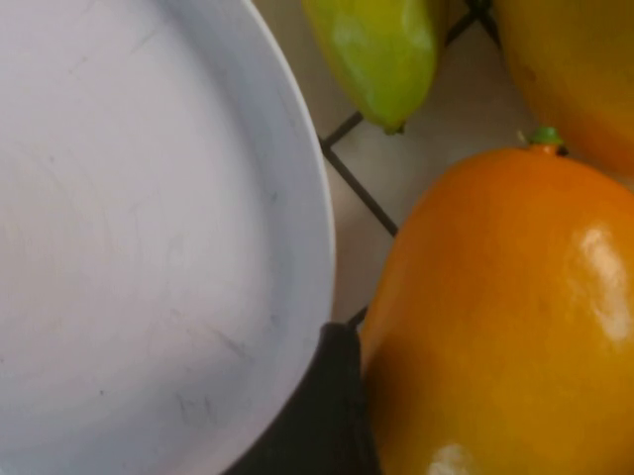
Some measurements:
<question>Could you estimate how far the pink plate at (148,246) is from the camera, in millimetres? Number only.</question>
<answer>146</answer>
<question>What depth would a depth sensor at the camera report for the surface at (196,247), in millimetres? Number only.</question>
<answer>146</answer>
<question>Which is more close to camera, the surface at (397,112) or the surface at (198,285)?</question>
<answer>surface at (397,112)</answer>
